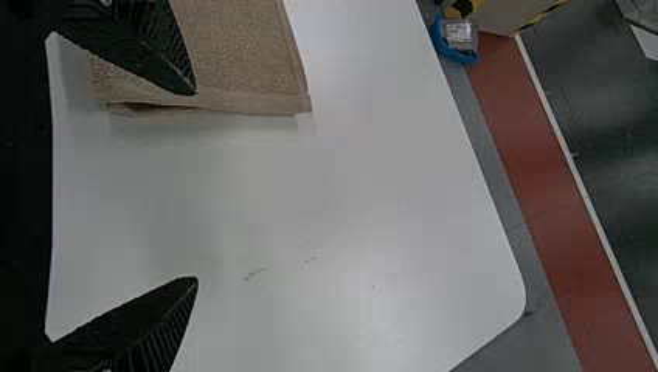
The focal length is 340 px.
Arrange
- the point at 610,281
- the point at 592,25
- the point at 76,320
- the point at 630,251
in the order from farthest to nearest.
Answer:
1. the point at 592,25
2. the point at 630,251
3. the point at 610,281
4. the point at 76,320

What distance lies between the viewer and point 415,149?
1.225ft

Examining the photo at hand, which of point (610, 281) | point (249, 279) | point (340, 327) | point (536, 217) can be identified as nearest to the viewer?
point (249, 279)

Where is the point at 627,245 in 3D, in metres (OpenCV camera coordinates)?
(2.199, 0.459, 2.500)

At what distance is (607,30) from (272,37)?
5473 mm

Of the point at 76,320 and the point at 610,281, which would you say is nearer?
the point at 76,320

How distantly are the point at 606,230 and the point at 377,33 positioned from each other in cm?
281.0

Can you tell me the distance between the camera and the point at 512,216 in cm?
186.5

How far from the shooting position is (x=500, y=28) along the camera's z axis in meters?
2.38

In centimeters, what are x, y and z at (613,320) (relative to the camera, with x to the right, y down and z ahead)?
(171.1, 83.1, 204.3)

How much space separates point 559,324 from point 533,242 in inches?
17.23

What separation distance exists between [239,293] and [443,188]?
24.8 cm

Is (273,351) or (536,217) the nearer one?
(273,351)

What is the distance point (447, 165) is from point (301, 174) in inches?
7.61

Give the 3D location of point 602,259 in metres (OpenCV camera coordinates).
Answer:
(1.796, 0.503, 2.229)

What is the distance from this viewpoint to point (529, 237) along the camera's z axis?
187.6 centimetres

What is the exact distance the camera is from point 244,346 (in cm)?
22.6

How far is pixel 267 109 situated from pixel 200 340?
0.18 m

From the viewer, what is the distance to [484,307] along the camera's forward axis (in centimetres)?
35.8

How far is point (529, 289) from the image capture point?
1.73 m

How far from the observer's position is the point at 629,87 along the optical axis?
383.5 centimetres

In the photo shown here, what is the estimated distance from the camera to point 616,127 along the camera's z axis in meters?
3.21
